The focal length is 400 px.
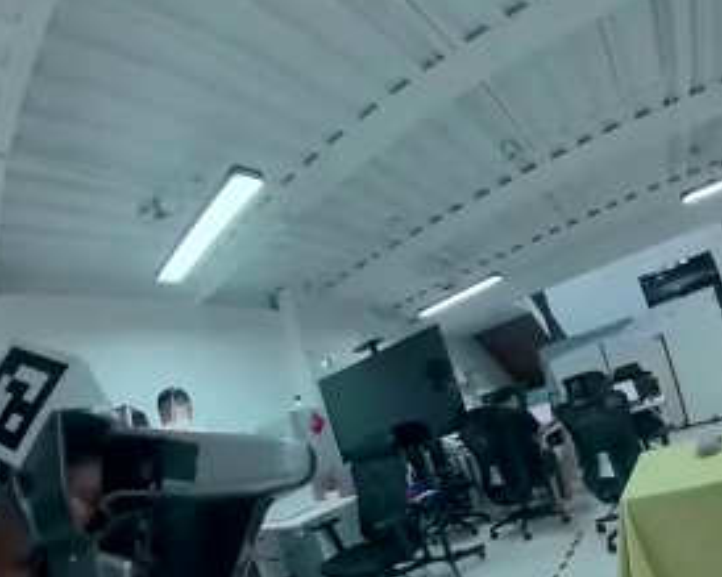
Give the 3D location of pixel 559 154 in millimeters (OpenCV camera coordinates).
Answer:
(1563, -1167, 3005)

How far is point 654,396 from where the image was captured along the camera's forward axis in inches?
108.44

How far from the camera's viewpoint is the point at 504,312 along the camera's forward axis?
18.201 ft

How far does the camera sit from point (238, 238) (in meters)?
3.16

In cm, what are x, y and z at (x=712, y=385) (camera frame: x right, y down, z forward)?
(466.0, 108.9, 387.9)

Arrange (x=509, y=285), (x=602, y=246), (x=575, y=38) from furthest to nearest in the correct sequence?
(x=509, y=285) → (x=602, y=246) → (x=575, y=38)

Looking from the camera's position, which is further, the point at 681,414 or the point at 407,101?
the point at 681,414

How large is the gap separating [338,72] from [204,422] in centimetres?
269.5

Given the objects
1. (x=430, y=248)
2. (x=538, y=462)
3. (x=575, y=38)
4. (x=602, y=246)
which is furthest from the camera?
(x=602, y=246)

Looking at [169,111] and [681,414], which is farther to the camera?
[681,414]

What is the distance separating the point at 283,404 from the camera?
145.81 inches

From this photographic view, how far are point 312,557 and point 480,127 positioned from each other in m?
3.36

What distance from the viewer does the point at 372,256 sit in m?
4.22

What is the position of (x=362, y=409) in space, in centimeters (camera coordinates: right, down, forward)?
(-0.8, 87.0, 279.7)

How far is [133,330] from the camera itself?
124.31 inches

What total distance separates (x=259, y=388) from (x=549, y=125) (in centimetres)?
326.2

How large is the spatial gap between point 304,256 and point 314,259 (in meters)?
0.13

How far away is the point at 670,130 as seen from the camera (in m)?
2.46

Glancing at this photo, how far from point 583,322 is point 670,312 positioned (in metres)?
1.61

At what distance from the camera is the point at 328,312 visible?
4.53 m

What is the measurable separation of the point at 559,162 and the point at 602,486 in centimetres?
252.8

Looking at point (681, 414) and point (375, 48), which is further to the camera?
point (681, 414)

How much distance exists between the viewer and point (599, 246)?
445.0cm
